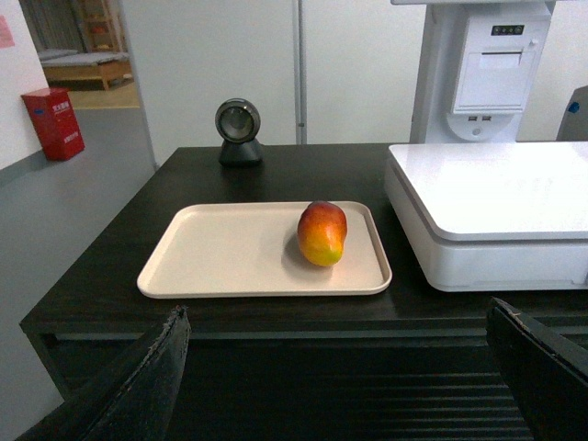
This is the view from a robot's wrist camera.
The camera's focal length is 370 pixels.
in the picture how much farther away the round barcode scanner at (238, 132) is than point (342, 285)
Tell me briefly.
=> Around 324 mm deeper.
Please tell me the depth of the dark red mango as seen from the camera. Tell me briefly.
=> 441 mm, roughly.
Point to the black checkout counter, then give the depth in millimetres.
=> (102, 285), 448 mm
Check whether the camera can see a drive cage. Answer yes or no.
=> no
Depth reading at point (249, 310)? Tell me briefly.
=> Looks like 407 mm.
